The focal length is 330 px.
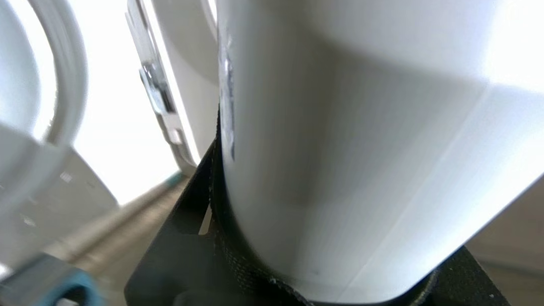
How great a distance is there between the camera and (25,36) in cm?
33.0

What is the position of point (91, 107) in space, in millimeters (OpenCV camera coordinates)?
(-184, -47, 326)

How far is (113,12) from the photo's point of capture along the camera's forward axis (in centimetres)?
33.5

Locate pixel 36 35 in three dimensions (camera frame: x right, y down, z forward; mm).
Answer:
(-244, -122, 330)

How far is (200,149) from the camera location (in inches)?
15.51

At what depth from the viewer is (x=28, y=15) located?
0.320m

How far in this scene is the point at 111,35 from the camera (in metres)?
0.335

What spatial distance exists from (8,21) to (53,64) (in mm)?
54

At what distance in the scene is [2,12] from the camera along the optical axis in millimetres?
319

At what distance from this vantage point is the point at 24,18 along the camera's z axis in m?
0.321

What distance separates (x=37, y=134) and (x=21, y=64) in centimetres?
7.6

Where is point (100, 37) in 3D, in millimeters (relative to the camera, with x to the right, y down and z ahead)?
(-175, -118, 327)

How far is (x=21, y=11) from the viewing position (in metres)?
0.318

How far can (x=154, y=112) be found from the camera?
0.388m
